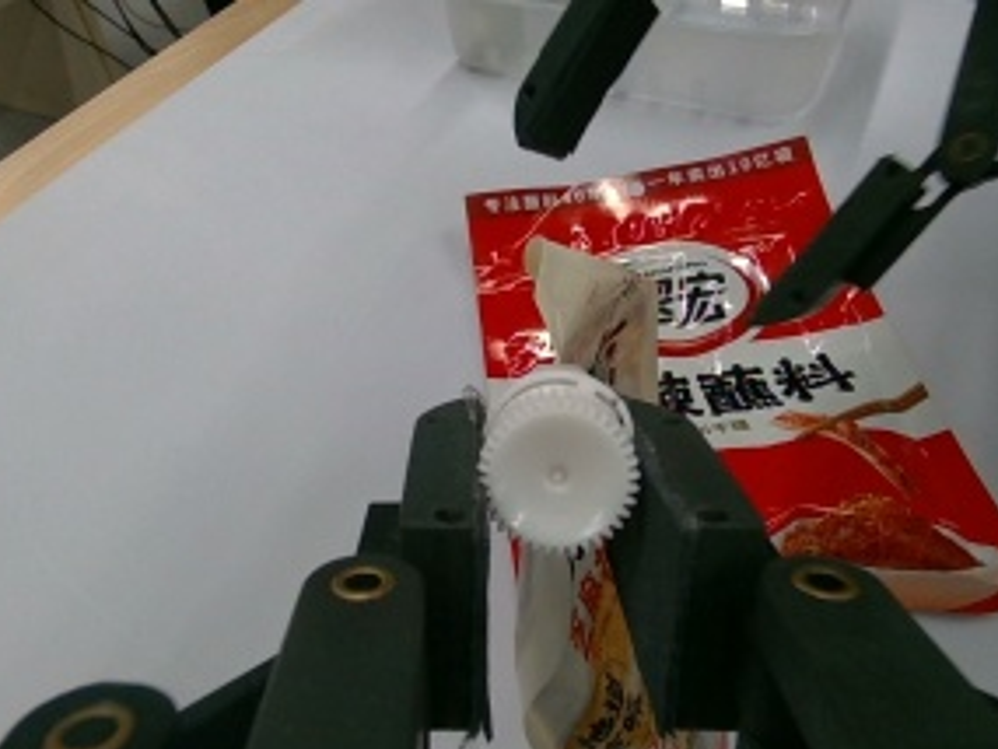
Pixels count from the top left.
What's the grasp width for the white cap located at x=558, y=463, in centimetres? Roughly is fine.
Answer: 2 cm
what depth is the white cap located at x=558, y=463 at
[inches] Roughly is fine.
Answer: 4 in
